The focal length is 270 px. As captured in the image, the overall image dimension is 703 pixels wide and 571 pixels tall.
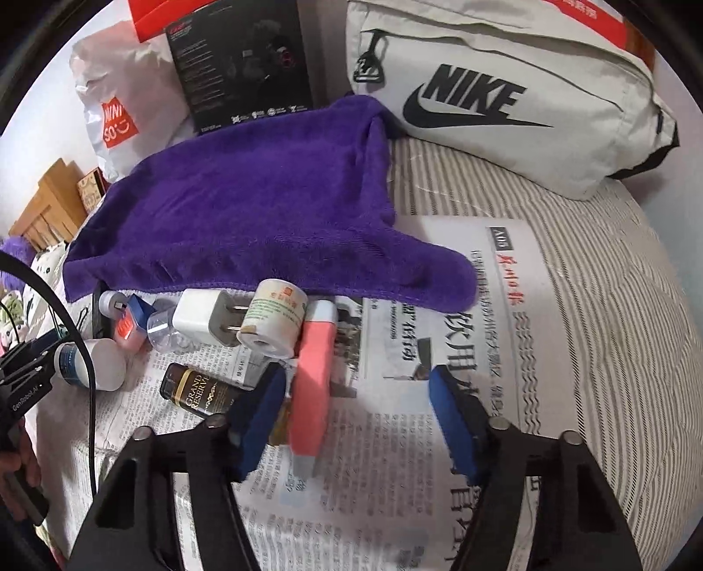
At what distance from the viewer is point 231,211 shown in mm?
202

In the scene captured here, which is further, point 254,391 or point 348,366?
point 348,366

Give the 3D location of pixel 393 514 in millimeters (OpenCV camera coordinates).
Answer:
(15, 90, 86)

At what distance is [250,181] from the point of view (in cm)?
22.6

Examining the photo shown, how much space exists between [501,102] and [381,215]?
0.177 metres

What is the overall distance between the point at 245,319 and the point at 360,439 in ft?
0.251

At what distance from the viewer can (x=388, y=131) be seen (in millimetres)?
246

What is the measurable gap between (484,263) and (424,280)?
0.166ft

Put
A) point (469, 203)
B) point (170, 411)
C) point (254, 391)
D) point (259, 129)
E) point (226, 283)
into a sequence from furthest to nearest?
1. point (259, 129)
2. point (469, 203)
3. point (226, 283)
4. point (170, 411)
5. point (254, 391)

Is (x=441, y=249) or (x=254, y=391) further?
(x=441, y=249)

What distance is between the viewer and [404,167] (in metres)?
0.226

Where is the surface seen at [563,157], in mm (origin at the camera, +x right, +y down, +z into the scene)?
(189, -130, 168)

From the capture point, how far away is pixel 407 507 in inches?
3.46

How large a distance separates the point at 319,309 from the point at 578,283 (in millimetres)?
178

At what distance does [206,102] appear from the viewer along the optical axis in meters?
0.293

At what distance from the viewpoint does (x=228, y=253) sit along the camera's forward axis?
135 mm

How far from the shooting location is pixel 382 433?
0.111 metres

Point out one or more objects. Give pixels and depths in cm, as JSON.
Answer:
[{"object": "dark Grand Reserve bottle", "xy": [200, 390], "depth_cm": 11.8}, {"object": "purple towel", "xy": [263, 206], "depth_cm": 20.1}, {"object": "pink tube", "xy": [313, 377], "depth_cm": 11.8}]
